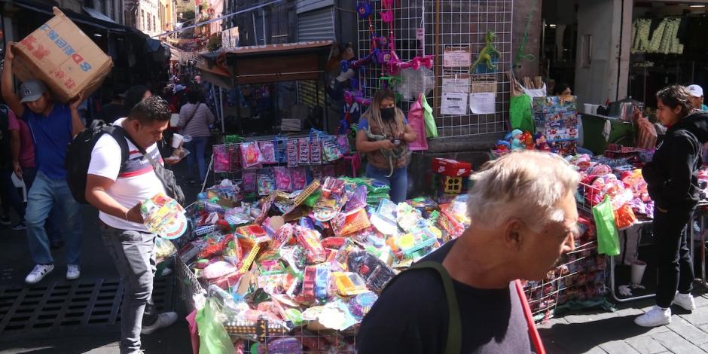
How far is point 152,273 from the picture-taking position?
3.91 meters

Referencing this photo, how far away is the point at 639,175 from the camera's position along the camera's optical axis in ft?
17.2

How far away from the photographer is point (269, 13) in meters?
16.5

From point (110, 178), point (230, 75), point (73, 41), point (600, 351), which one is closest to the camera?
point (110, 178)

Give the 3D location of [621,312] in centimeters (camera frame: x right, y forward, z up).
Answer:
(223, 479, -114)

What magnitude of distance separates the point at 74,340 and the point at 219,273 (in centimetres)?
149

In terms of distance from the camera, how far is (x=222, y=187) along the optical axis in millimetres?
5848

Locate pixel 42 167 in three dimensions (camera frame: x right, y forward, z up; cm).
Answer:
(-285, 524, 9)

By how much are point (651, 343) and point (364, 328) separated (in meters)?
3.60

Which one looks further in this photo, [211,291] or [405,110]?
[405,110]

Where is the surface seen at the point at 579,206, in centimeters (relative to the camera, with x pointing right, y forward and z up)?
(194, 493, -26)

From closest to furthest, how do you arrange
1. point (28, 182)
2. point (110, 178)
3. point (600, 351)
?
1. point (110, 178)
2. point (600, 351)
3. point (28, 182)

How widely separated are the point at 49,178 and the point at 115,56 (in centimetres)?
1010

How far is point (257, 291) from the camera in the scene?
3668 mm

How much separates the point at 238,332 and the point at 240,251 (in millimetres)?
1013

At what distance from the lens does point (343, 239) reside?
14.1ft

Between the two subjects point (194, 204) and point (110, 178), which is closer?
point (110, 178)

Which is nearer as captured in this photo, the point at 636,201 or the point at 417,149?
the point at 636,201

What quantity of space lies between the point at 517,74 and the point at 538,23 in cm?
71

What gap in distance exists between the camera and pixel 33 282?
5.31m

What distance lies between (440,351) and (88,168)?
108 inches

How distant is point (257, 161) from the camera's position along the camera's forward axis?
258 inches

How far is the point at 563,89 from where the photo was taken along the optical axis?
816cm
